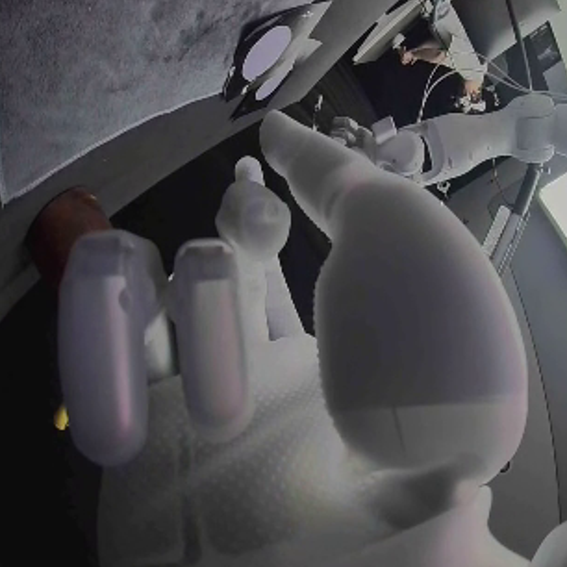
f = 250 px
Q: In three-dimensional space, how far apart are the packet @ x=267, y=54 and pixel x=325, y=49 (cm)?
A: around 24.2 cm
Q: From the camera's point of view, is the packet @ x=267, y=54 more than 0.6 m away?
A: no
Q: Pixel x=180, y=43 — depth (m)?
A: around 0.150 m
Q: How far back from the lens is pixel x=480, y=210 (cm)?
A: around 213.1 cm
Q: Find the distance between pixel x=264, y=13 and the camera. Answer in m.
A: around 0.189 m
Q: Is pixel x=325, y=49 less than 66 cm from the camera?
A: yes
